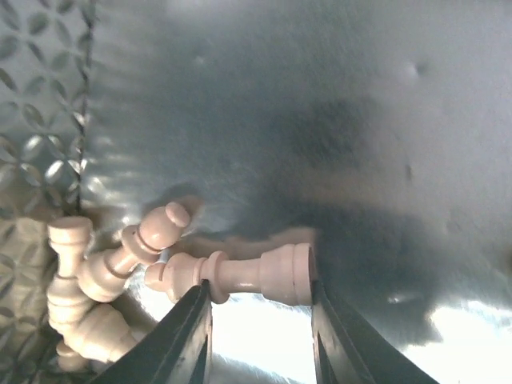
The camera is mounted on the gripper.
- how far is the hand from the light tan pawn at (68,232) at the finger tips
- approx. 2.7 inches
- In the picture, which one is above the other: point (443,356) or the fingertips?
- the fingertips
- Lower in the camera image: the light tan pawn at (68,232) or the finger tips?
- the finger tips
